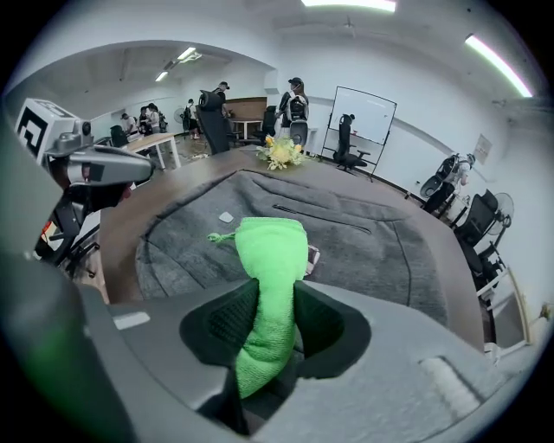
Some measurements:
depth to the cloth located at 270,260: 97mm
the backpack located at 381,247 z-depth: 158mm
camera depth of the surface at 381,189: 459mm
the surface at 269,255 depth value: 99mm
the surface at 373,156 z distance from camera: 2323mm
